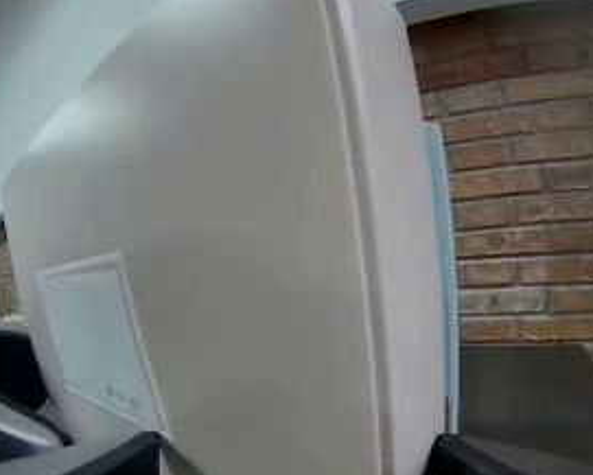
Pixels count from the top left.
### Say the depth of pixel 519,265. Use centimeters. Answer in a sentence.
In camera coordinates, pixel 519,265 has a depth of 58.1 cm.

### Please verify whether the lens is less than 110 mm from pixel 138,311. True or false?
True.

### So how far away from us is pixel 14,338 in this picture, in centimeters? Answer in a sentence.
From the lens, pixel 14,338 is about 18.6 cm away.

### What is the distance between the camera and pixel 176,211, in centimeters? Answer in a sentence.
Looking through the camera, pixel 176,211 is about 6.4 cm away.

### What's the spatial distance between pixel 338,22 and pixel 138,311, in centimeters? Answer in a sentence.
The real-world distance between pixel 338,22 and pixel 138,311 is approximately 7.3 cm.

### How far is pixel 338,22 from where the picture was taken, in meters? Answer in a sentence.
The distance between the lens and pixel 338,22 is 0.045 m.

